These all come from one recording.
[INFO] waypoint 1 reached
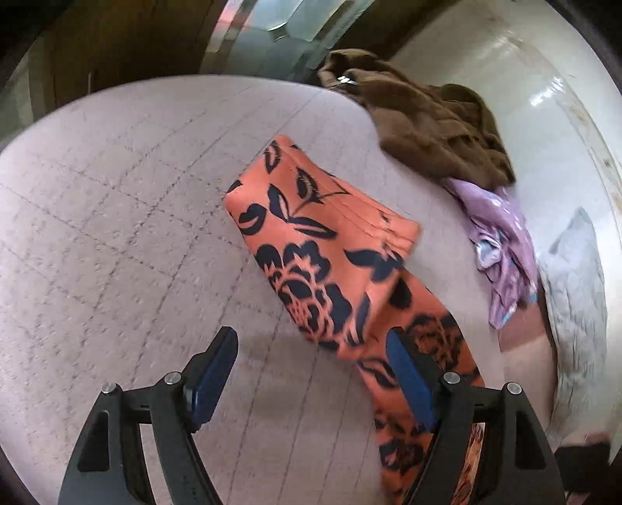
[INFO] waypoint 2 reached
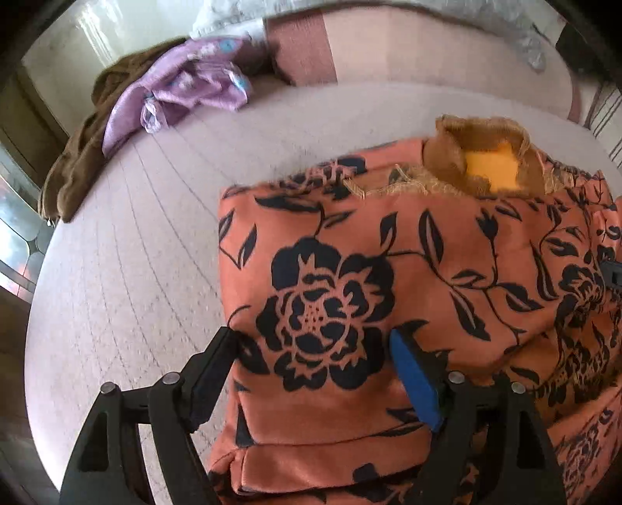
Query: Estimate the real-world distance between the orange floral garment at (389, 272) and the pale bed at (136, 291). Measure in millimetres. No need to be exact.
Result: 190 millimeters
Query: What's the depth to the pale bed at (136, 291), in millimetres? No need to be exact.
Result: 159 millimeters
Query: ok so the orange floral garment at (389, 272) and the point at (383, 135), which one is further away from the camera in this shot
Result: the point at (383, 135)
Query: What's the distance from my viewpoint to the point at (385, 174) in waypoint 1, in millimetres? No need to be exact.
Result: 274 millimeters
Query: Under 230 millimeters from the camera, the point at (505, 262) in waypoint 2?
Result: yes
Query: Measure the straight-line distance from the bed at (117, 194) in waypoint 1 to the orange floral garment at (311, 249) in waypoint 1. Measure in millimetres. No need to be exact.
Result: 125 millimeters
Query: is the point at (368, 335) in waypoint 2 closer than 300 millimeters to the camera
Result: yes
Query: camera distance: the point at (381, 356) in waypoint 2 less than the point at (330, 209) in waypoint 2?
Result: yes
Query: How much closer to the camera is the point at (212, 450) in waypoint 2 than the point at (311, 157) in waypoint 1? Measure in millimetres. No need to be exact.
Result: 109 millimeters
